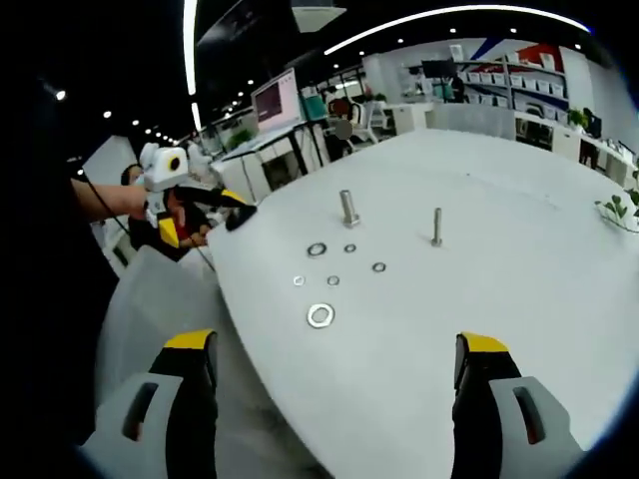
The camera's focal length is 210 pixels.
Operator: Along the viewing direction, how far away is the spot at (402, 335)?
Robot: 19.4 centimeters.
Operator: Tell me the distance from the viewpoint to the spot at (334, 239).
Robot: 35.8 centimeters.
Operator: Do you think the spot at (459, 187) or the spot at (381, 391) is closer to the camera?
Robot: The spot at (381, 391).
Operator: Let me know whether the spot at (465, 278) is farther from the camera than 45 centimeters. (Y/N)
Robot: N.
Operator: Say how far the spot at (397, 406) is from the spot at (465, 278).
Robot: 16.9 centimeters.
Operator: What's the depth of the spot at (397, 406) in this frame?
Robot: 13.8 centimeters.
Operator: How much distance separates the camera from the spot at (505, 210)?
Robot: 28.8 centimeters.
